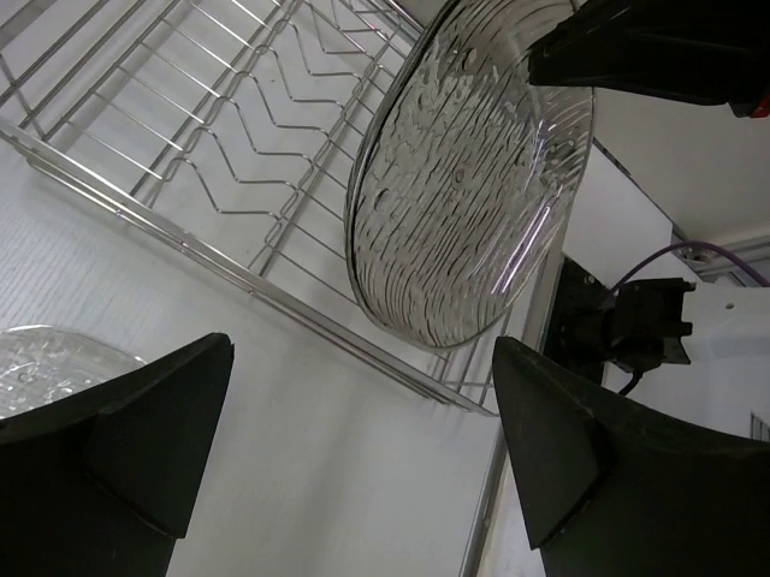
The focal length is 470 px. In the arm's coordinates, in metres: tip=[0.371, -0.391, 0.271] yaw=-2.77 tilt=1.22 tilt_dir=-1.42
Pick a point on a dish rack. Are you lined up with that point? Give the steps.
Dish rack: pixel (207, 119)
Spot straight below the gripper: (200, 390)
Error right in the picture ≈ -0.019 m
Error up in the picture ≈ 0.225 m
Picture right, in the arm's axes = (cos(yaw), sin(yaw)) = (cos(-2.77), sin(-2.77)) = (-0.932, -0.363)
Picture up, in the arm's axes = (-sin(yaw), cos(yaw)) = (0.363, -0.932)
Move = error right * picture right + error up * picture up = -0.019 * (-0.932, -0.363) + 0.225 * (0.363, -0.932) = (0.099, -0.203) m
Goal = tip + move = (0.371, -0.391) + (0.099, -0.203) = (0.470, -0.594) m
Distance to move = sqrt(0.099^2 + (-0.203)^2) = 0.226 m
Lined up (within 0.02 m)? 0.226 >= 0.02, so no
